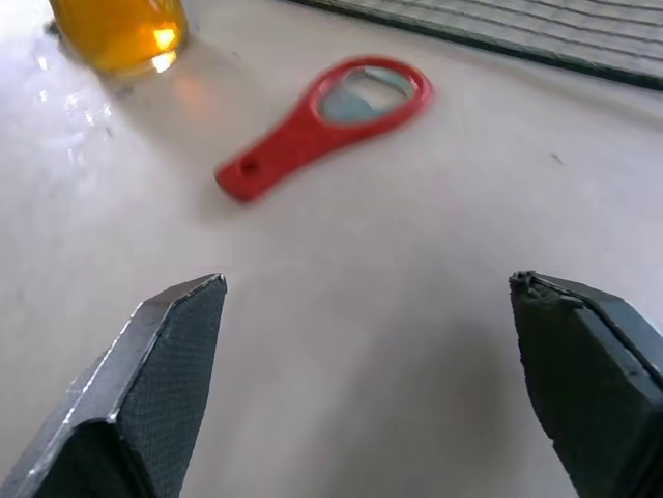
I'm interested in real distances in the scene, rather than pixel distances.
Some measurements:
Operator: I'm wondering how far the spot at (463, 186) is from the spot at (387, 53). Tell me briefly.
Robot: Straight line: 8.5 cm.
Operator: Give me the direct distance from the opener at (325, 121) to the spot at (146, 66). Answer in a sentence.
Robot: It comes to 11.7 cm.
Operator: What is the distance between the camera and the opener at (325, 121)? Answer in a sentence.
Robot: The opener at (325, 121) sits about 15.6 cm away.
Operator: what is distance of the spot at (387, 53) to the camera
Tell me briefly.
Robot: 18.0 cm, roughly.
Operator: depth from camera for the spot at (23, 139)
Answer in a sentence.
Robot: The spot at (23, 139) sits about 18.8 cm away.
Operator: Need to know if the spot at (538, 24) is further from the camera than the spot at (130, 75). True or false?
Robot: False.
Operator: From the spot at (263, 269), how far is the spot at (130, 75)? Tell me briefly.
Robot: Just about 15.5 cm.
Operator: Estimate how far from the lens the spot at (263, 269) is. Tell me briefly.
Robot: 12.3 cm or so.
